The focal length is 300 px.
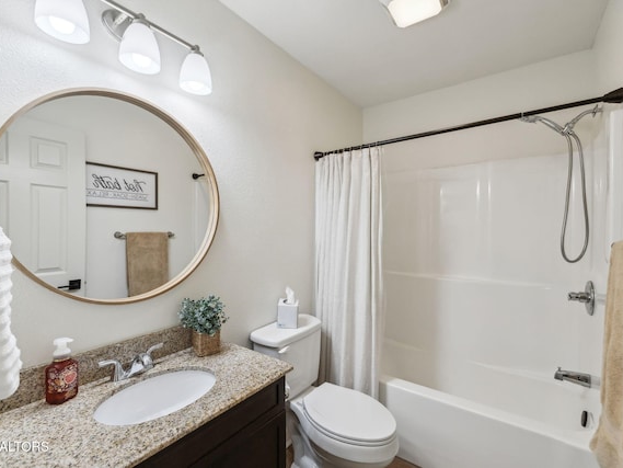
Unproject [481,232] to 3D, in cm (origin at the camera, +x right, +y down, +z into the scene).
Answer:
(125, -1, 225)

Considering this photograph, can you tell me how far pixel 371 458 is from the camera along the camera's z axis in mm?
1278

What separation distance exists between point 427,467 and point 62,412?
5.79 ft

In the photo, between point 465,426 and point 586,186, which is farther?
point 586,186

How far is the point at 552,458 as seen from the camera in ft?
4.48

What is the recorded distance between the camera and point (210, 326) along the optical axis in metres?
1.23

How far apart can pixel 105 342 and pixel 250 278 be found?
0.71 m

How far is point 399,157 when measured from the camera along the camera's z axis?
258 centimetres

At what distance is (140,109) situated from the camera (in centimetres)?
116

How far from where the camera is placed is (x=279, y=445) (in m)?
1.15

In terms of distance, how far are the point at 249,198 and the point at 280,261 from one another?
45cm

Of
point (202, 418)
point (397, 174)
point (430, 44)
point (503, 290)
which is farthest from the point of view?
point (397, 174)

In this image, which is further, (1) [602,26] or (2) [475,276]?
(2) [475,276]

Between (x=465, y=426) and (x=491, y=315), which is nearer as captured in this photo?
(x=465, y=426)

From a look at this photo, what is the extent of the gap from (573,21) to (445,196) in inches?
45.9

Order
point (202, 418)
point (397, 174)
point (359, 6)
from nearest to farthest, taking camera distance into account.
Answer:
1. point (202, 418)
2. point (359, 6)
3. point (397, 174)

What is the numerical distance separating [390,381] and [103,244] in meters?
1.68

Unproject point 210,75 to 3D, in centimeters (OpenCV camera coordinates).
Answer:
(-46, -73, 135)

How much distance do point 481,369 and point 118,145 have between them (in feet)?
8.53

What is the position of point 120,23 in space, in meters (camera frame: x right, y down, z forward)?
(-0.70, -0.77, 1.06)

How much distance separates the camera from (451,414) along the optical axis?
5.22 ft

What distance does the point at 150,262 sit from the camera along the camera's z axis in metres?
1.19

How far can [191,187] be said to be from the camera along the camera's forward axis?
4.38 feet
